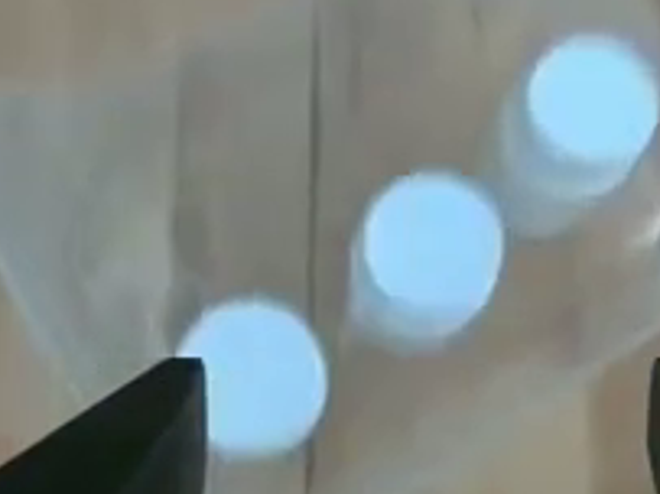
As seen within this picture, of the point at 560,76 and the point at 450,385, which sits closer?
the point at 560,76

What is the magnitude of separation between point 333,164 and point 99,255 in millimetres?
81

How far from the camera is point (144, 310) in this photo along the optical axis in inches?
13.29

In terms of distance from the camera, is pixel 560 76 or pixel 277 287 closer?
pixel 560 76

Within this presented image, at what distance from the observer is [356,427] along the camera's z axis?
33.1 cm

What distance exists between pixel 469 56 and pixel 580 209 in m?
0.068

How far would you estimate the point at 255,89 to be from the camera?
0.356m

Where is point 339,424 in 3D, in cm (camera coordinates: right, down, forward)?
(0.3, 5.5, 33.1)

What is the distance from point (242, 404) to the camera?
256mm

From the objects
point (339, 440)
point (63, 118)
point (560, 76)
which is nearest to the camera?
point (560, 76)

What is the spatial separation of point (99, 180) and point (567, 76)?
0.508 feet

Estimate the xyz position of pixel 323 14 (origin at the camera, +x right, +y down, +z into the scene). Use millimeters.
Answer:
(-2, -79, 363)

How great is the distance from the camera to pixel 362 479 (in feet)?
1.074

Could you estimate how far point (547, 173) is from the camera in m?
0.305

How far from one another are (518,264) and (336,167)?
6.7 cm

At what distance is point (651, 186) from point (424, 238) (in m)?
0.120

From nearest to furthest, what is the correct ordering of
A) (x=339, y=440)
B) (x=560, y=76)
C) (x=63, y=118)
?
(x=560, y=76) → (x=339, y=440) → (x=63, y=118)

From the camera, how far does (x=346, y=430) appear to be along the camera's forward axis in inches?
13.01

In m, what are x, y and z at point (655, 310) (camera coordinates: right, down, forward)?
(0.105, 0.020, 0.341)

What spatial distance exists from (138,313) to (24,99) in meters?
0.082

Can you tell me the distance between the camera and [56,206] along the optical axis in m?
0.345

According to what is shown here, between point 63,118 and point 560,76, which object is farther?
point 63,118

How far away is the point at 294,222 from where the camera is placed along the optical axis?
0.346m
